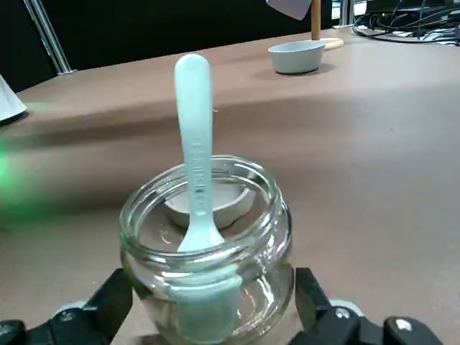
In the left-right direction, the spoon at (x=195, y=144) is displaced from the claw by 0.8 cm left.
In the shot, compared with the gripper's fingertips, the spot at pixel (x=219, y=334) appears lower.
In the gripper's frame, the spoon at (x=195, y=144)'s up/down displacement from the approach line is 7.1 cm up.
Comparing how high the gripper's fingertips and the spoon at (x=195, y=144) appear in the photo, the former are lower.
